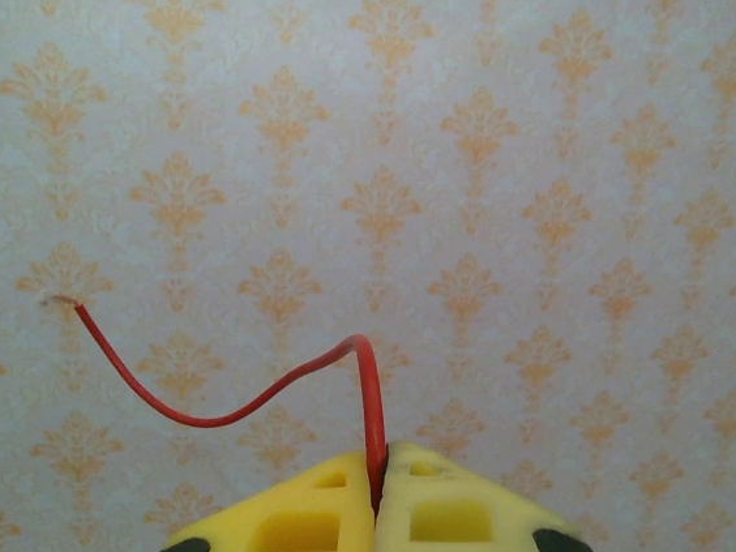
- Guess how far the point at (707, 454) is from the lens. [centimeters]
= 48.7
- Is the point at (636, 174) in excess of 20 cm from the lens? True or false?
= true
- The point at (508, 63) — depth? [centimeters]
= 37.7
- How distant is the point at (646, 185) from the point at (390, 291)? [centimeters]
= 23.1
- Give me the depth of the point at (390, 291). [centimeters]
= 39.3
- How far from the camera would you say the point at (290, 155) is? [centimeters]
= 36.0
